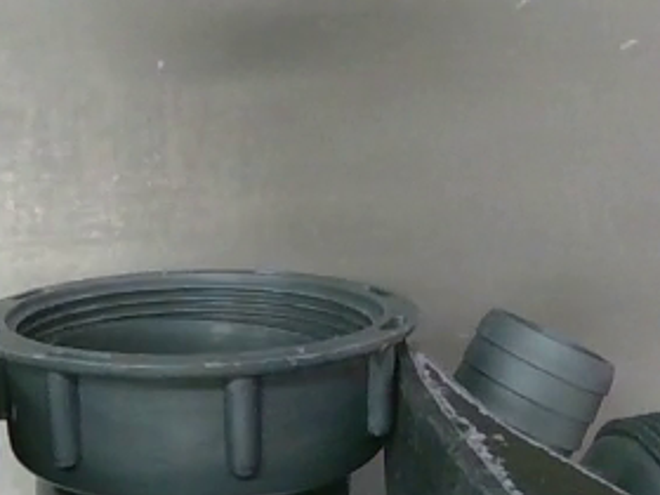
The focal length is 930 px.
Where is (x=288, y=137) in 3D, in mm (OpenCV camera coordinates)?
(-10, -26, 220)

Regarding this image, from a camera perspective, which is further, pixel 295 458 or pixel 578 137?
pixel 578 137

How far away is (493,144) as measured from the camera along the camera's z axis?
228mm

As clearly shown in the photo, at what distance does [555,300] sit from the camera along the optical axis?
0.753 feet

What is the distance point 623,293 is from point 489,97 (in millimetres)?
57

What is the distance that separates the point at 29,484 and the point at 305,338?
0.294 feet

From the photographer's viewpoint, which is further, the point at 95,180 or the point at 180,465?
the point at 95,180

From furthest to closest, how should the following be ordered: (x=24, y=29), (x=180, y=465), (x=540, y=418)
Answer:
(x=24, y=29), (x=540, y=418), (x=180, y=465)

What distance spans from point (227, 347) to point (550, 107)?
109 mm

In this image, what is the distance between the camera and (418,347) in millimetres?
224

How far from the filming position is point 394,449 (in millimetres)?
146

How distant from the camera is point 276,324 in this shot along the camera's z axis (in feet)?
0.55

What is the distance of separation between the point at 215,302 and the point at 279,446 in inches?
2.21

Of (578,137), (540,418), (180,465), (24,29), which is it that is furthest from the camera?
(578,137)

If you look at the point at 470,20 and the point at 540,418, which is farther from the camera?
the point at 470,20

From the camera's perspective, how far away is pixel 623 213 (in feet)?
0.76

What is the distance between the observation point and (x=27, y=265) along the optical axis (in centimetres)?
21.0

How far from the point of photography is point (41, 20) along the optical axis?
0.21 metres

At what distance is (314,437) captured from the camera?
0.12 metres

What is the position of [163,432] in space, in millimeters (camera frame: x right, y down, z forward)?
(-21, 23, 112)

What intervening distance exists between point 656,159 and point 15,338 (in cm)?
16.7

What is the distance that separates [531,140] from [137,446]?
5.75 inches

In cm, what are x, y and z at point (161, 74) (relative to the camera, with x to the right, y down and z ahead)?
(-4.0, -4.1, 21.5)
